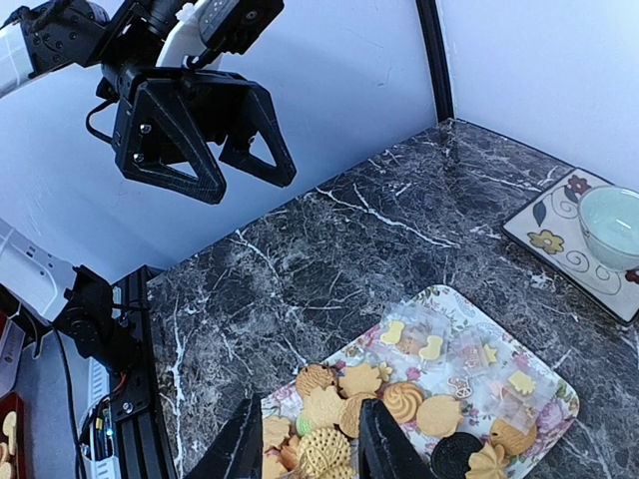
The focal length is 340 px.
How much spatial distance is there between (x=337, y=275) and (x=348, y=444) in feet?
0.739

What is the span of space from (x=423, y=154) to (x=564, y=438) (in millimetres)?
513

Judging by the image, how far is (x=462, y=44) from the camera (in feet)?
1.839

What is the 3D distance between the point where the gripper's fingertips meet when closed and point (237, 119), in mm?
208

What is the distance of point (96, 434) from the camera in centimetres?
34.4

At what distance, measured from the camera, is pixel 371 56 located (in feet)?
1.928

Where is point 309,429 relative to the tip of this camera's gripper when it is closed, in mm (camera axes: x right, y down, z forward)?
(-2, 124, 191)

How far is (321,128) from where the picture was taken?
0.620 m

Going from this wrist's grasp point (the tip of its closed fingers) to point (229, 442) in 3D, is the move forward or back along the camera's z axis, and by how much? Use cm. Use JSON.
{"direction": "back", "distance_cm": 2.5}

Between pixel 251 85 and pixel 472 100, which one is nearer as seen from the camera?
pixel 251 85

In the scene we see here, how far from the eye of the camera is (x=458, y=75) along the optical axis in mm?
623

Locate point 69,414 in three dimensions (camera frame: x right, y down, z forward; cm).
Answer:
(-35.4, 25.7, 37.0)

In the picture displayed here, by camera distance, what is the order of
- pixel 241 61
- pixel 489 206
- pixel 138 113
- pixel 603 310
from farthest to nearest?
pixel 241 61, pixel 489 206, pixel 603 310, pixel 138 113

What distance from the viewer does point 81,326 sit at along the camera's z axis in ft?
1.075

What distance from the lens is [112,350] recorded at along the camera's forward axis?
14.83 inches

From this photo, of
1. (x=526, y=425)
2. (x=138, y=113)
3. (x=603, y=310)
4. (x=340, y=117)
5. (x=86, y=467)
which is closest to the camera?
(x=138, y=113)

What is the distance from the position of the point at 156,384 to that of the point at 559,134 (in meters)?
0.742

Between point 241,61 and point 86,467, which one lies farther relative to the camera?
point 241,61

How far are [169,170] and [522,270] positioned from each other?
381 millimetres

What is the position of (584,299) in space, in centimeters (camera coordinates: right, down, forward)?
(30.4, 6.6, 29.1)

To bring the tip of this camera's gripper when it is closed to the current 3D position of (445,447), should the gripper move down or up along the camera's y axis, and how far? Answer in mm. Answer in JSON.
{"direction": "down", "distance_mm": 120}

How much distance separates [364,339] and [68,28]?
39.2 cm

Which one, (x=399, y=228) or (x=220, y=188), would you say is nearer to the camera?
(x=220, y=188)

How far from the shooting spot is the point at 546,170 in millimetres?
461

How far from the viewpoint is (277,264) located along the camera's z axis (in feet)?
1.617

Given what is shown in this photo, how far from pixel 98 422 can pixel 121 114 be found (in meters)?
0.402

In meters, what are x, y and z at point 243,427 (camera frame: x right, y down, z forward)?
(-0.017, 0.047, 0.075)
